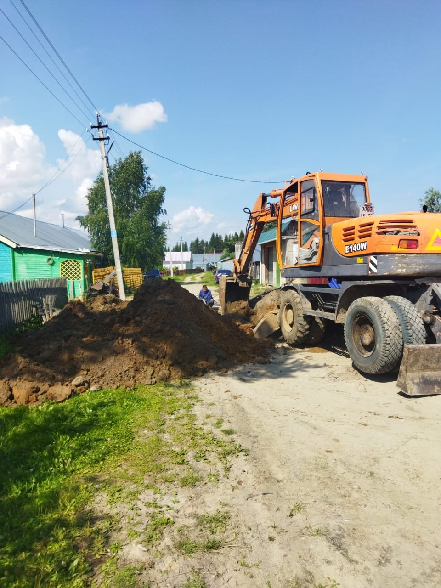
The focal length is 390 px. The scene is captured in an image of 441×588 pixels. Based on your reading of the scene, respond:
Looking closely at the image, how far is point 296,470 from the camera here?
12.8 feet

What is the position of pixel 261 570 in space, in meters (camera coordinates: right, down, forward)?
(0.28, 1.85, 2.64)

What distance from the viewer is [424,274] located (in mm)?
6191

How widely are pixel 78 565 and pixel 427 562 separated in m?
2.38

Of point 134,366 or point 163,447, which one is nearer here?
point 163,447

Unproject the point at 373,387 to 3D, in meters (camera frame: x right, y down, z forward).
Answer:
(2.47, 1.51, 6.35)

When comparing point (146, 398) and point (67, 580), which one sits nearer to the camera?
point (67, 580)

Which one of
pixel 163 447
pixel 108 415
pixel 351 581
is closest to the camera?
pixel 351 581

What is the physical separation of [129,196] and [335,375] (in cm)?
3769

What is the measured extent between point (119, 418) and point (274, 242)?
24411mm

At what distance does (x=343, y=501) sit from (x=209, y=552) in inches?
49.8

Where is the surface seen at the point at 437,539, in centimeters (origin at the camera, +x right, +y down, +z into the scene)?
(158, 180, 288)

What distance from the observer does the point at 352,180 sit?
8.41 metres

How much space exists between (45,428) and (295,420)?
3171 mm

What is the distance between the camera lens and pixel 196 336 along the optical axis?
318 inches

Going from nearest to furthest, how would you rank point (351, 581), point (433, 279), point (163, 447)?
point (351, 581) < point (163, 447) < point (433, 279)

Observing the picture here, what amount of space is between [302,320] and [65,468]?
20.2 feet

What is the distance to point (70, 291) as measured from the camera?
22.9m

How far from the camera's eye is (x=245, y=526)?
10.1ft

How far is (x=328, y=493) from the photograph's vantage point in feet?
11.5

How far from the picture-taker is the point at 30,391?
600 cm

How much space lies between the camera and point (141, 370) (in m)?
6.87

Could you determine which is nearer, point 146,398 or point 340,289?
point 146,398
